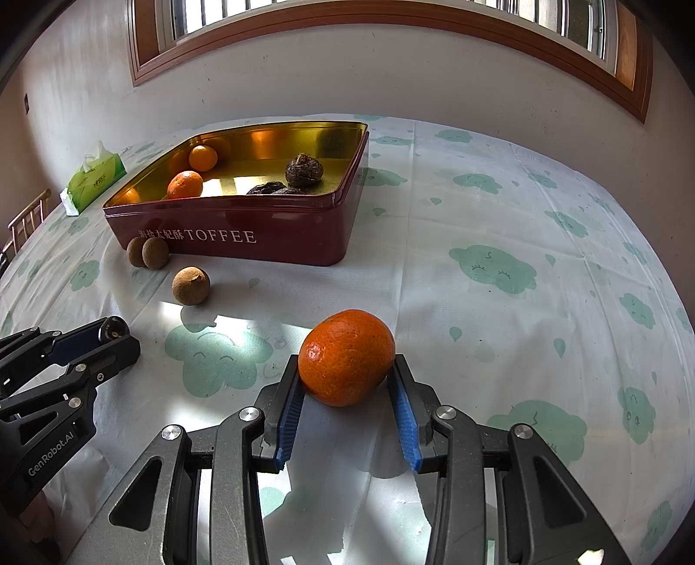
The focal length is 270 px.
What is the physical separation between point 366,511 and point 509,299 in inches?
5.89

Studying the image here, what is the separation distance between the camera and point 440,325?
143mm

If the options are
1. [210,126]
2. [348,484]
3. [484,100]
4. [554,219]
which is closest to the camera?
[348,484]

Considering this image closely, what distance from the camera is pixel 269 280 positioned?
0.166 meters

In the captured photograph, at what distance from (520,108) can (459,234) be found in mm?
510

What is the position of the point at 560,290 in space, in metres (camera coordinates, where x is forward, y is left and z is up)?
(0.159, -0.166, 0.003)

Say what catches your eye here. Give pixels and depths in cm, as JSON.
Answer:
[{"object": "orange mandarin", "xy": [346, 357], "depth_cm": 9.3}, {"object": "cloud-print tablecloth", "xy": [495, 265], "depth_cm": 17.4}]

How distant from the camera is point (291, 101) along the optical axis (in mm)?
526

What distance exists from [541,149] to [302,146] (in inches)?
22.20

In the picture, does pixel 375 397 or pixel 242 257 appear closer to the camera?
pixel 375 397

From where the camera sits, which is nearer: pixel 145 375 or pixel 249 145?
pixel 145 375

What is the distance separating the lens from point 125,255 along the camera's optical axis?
0.629ft

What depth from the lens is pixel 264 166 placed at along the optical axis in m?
0.281

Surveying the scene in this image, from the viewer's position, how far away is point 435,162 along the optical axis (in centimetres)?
28.8

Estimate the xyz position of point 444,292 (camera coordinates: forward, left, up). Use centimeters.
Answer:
(15.8, -6.1, 0.2)

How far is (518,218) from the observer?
0.711 ft

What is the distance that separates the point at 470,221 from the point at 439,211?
2.9 centimetres

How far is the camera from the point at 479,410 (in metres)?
0.111
